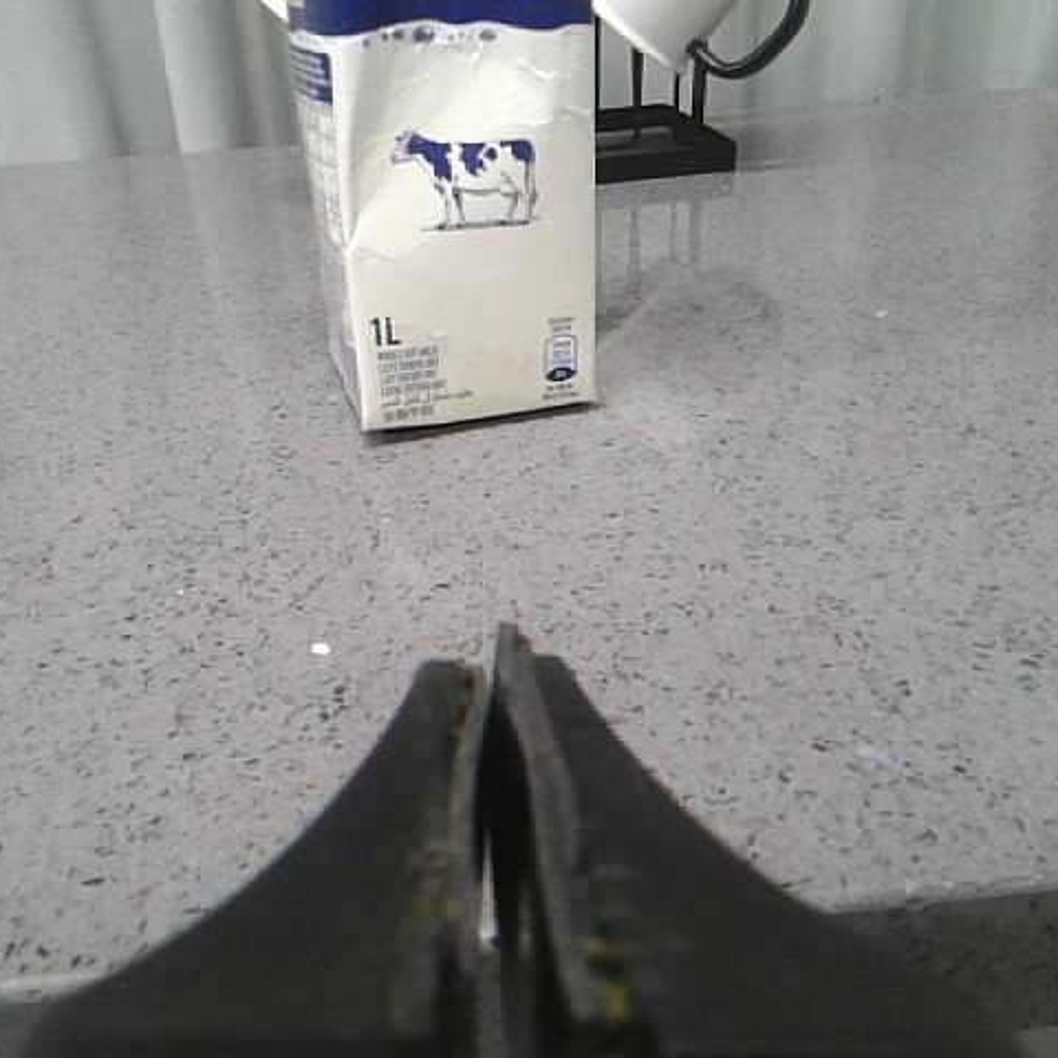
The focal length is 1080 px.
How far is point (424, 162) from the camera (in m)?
0.287
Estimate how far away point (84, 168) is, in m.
0.696
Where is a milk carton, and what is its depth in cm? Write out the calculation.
Pixel: (446, 109)
Opposite edges: (318, 214), (591, 214)
Size in pixels = 591 - 318 = 273 px
Real size ≈ 7.7 cm
Distance = focal length · real size / size in pixels = 1080 · 7.7 / 273 = 30.5 cm
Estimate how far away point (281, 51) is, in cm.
71.4
